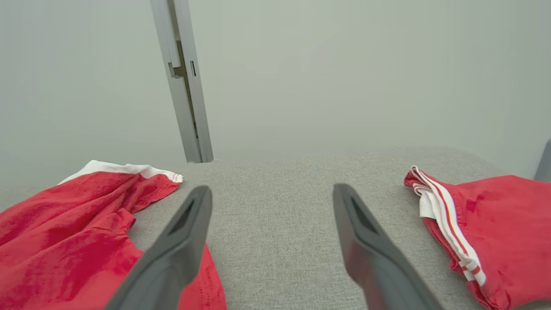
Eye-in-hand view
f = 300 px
Let me know whether the spot at pixel <65, 257> is farther from the camera than 20 centimeters. yes
Let me know whether the spot at pixel <244, 87> is farther from the camera than 40 centimeters. yes
Let me know whether the spot at pixel <158, 43> is farther from the camera than 200 centimeters. no
Let me know whether the spot at pixel <468, 26> is farther from the camera than 100 centimeters. no
Let me know whether the spot at pixel <414, 40> is farther from the camera than 100 centimeters. no
Let me know whether the spot at pixel <527, 153> is farther from the camera than 200 centimeters. no
